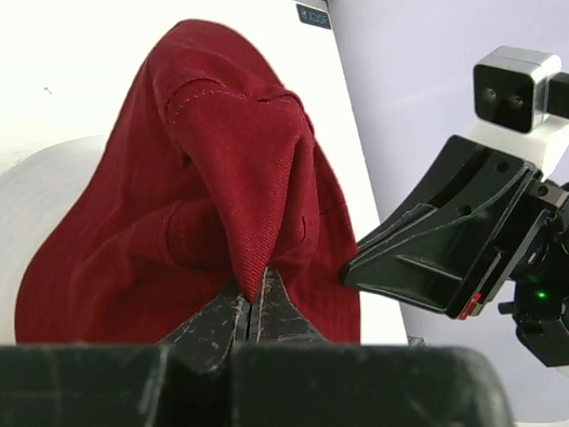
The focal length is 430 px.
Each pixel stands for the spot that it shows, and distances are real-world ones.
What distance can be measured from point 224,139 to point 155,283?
0.180ft

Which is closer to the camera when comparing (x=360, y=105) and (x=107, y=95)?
(x=107, y=95)

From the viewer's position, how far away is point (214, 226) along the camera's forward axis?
130 mm

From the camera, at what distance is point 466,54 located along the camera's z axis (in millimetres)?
778

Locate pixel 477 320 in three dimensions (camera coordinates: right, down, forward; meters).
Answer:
(0.391, 0.217, 0.857)

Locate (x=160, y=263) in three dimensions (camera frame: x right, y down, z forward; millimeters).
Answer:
(-41, 16, 139)

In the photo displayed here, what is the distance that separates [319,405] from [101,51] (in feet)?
1.651

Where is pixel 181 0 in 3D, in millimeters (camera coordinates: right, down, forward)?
(-134, -276, 554)

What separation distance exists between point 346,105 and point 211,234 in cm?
76.2

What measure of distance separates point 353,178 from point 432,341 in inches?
15.92

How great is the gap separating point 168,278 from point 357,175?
72.5 cm

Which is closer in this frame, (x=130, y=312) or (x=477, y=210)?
(x=130, y=312)

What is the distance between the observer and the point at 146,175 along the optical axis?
0.519 ft

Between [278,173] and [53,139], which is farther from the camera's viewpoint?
[53,139]

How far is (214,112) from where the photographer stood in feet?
0.452

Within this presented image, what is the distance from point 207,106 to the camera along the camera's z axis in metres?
0.138

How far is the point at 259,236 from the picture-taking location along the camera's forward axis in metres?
0.122

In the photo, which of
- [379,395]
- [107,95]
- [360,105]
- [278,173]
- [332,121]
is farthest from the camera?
[360,105]

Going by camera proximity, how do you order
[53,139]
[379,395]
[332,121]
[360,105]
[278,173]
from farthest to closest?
1. [360,105]
2. [332,121]
3. [53,139]
4. [278,173]
5. [379,395]

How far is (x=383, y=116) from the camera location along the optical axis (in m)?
0.885

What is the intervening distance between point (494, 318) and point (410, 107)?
17.71 inches

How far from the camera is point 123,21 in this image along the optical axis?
48.2 cm

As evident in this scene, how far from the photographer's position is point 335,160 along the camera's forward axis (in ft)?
2.572
